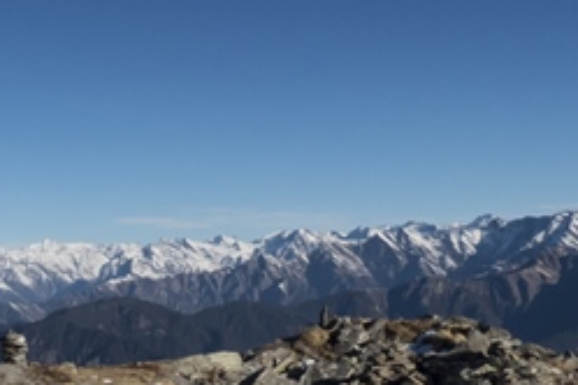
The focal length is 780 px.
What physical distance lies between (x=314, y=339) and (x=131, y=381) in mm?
12284

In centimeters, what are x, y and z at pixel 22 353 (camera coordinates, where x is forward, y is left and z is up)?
(5332, 1906, -1162)

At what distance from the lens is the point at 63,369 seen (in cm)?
4854

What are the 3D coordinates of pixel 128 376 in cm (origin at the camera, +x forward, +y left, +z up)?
(5096, 1078, -1251)

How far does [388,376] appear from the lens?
31.6 m

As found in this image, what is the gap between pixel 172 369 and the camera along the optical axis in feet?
178

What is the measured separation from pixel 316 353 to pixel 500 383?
21.4 m

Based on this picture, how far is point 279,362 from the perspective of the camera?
44227 mm

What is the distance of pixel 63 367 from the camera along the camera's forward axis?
49.6m

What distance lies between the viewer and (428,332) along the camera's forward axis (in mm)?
43728

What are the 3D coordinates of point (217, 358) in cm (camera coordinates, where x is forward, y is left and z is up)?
(5754, 544, -1253)

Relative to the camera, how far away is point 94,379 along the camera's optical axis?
49.2m

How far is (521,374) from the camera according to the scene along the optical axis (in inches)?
1127

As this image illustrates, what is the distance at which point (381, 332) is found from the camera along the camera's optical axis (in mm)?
49286
